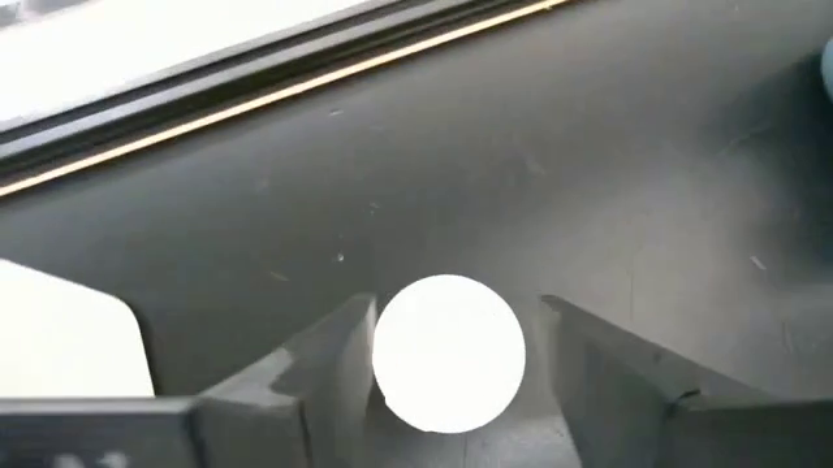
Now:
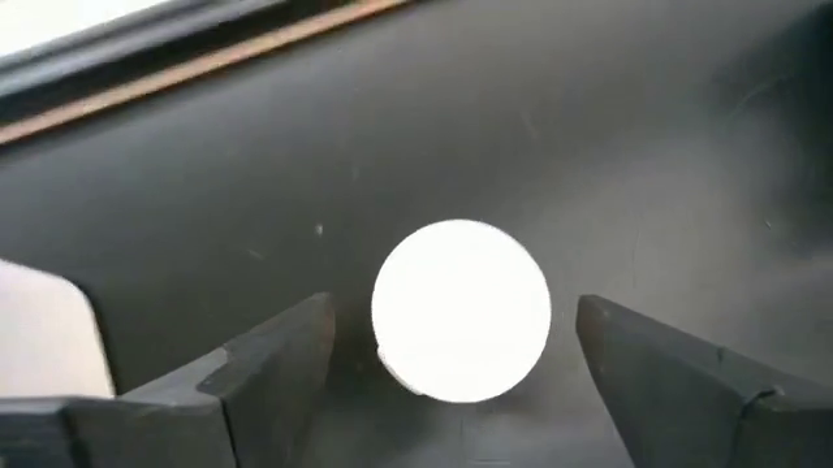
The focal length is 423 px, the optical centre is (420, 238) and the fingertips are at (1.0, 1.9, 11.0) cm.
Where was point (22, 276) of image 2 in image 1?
[81, 293]
